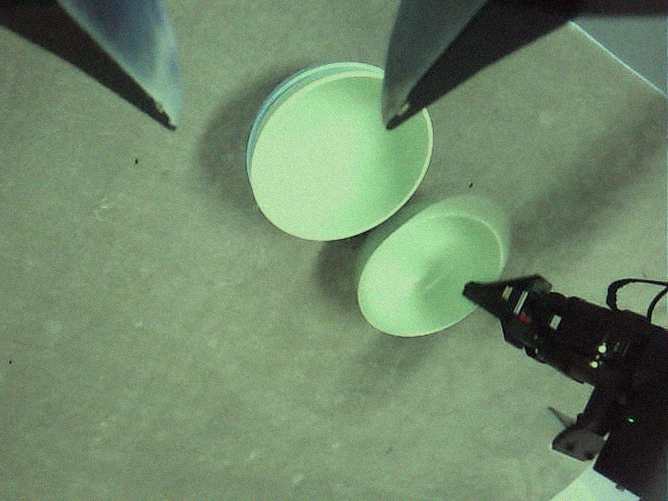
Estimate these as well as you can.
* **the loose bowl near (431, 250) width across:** 14 cm
